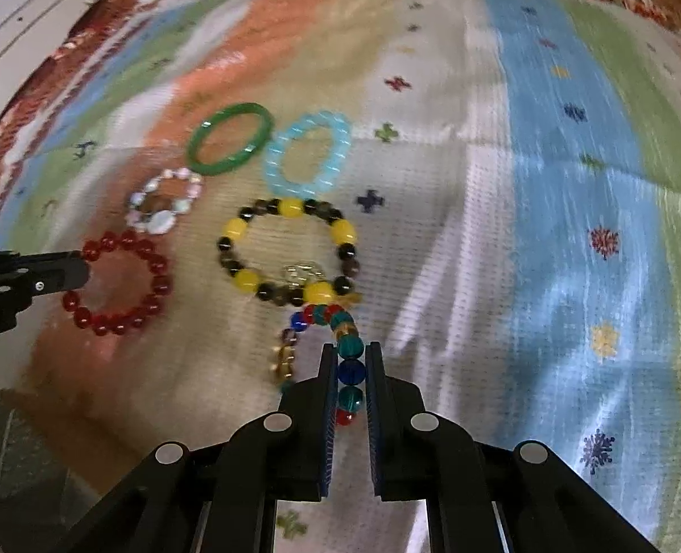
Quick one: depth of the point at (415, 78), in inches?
9.3 inches.
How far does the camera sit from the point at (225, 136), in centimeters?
25.1 centimeters.
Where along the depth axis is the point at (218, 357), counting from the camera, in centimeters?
17.4 centimeters.
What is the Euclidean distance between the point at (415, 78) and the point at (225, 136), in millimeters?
156 millimeters.
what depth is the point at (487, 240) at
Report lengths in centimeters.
17.4 centimeters.
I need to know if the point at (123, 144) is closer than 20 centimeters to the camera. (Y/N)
N.
